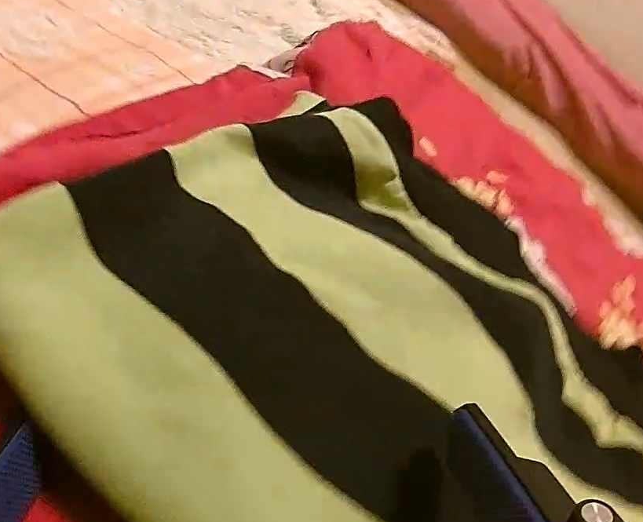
### Is the distance from the camera to the spot at 139,452 greater than the distance to the spot at 237,126?
no

### Is the distance from the camera to the spot at 469,53 greater than the distance to the spot at 151,20?
yes

### Is the distance from the camera to the spot at 10,135 greater than the distance to the spot at 590,300?
no

### What depth would a depth sensor at the camera report for the spot at 484,492 in centimetres?
The depth is 9.5 centimeters.

### For the log: distance between the spot at 151,20 and the spot at 469,53 in centimetres?
About 57.6 centimeters apart.

### Please compute the straight-line distance between the spot at 10,135 and the spot at 139,452. Use centimetres.
About 15.6 centimeters apart.

